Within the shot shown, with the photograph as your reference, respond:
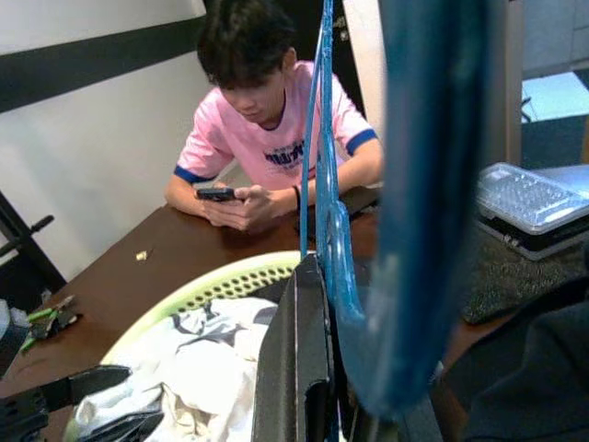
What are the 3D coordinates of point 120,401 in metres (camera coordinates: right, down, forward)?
(-0.158, 0.168, 0.336)

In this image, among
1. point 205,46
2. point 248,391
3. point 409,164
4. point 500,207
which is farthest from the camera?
point 205,46

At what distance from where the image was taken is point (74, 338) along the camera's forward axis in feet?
1.915

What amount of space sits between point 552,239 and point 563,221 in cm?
2.4

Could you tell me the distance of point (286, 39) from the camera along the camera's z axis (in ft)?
2.210

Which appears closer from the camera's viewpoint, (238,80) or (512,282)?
(512,282)

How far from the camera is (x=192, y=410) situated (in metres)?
0.312

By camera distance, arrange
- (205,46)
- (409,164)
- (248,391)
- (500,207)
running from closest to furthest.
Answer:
1. (409,164)
2. (248,391)
3. (500,207)
4. (205,46)

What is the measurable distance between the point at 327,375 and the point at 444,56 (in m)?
0.054

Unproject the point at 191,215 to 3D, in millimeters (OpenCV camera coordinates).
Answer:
(-236, -3, 862)

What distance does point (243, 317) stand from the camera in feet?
1.278

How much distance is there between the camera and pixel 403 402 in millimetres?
62

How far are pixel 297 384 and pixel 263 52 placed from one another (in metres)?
0.671

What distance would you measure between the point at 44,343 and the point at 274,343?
68.0 cm

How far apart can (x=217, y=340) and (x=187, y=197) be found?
0.548 m

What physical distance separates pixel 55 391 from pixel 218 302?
17.4cm

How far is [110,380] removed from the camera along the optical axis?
348 millimetres

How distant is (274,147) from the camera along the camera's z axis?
89.4 cm

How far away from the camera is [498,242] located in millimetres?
452

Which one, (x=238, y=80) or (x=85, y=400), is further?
(x=238, y=80)

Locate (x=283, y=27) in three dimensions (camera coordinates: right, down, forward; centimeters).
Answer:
(-1.7, -33.8, 66.2)

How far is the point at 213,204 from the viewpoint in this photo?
2.198ft

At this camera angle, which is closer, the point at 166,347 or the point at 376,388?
the point at 376,388
